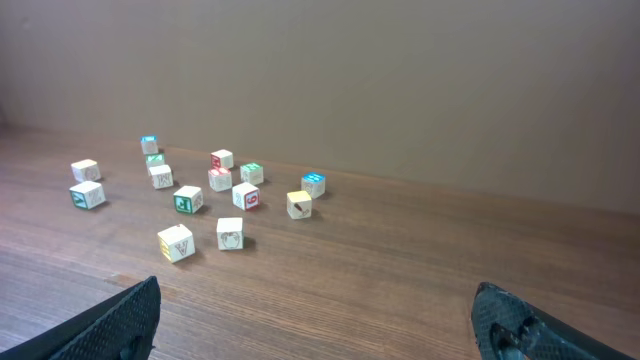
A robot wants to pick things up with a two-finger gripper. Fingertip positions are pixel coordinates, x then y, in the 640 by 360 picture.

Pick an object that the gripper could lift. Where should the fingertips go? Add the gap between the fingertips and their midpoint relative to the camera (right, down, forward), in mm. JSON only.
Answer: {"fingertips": [[210, 239], [251, 239]], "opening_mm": 53, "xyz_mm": [-111, 78, 419]}

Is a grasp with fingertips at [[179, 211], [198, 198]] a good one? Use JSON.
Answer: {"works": true}

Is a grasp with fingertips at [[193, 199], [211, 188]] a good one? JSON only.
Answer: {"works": false, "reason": "finger_hits_object"}

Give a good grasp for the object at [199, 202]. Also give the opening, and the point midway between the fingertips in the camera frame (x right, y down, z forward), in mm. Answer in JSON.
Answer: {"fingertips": [[168, 205], [208, 200]], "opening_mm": 58, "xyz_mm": [-196, 38, 497]}

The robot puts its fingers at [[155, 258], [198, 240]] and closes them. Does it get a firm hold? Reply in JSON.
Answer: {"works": true}

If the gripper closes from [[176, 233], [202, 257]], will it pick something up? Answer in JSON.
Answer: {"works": true}

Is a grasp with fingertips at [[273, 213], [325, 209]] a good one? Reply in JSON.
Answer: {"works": true}

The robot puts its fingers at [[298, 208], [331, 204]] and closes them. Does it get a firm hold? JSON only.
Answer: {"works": false, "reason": "finger_hits_object"}

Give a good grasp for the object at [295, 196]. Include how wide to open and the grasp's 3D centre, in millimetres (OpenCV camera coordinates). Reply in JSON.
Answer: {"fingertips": [[281, 212], [315, 208]], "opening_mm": 53, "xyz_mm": [-27, 48, 492]}

